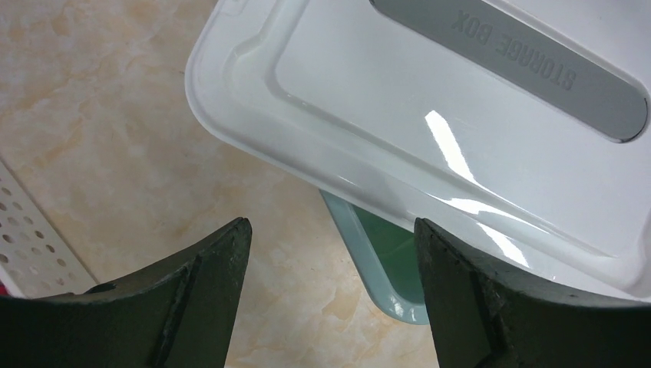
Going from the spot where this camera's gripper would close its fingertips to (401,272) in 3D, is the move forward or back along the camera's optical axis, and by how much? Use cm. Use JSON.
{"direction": "forward", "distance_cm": 3.5}

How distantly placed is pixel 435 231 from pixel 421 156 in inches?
2.06

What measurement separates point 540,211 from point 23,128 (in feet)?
1.355

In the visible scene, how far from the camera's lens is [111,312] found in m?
0.057

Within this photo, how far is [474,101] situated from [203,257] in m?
0.145

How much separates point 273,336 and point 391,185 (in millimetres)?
229

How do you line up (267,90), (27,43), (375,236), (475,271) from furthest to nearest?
(27,43)
(375,236)
(267,90)
(475,271)

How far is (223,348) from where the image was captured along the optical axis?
114 millimetres

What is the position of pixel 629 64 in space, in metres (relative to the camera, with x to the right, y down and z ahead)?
(0.159, -0.064, 0.175)

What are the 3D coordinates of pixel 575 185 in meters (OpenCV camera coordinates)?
(0.127, 0.001, 0.171)

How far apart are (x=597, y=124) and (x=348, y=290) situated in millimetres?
239

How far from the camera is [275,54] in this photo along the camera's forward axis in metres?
0.162

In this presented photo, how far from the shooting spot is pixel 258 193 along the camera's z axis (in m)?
0.318

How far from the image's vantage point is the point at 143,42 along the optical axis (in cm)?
31.0

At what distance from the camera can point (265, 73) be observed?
6.33 inches

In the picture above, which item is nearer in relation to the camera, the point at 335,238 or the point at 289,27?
the point at 289,27

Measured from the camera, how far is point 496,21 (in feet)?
0.558

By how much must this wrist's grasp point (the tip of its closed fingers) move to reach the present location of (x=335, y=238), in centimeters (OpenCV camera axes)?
(0.4, 3.4, 17.5)

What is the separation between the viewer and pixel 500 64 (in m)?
0.169

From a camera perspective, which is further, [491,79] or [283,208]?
[283,208]

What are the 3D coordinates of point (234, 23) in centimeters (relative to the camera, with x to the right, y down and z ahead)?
(-4.7, -7.8, 16.1)

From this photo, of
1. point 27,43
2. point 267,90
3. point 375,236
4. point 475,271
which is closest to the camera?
point 475,271

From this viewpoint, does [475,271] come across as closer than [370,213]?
Yes

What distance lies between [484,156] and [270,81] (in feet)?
0.369

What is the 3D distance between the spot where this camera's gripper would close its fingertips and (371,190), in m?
0.028

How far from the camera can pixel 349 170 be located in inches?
6.33

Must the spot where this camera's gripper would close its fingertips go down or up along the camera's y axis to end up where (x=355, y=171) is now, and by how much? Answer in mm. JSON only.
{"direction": "up", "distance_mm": 25}
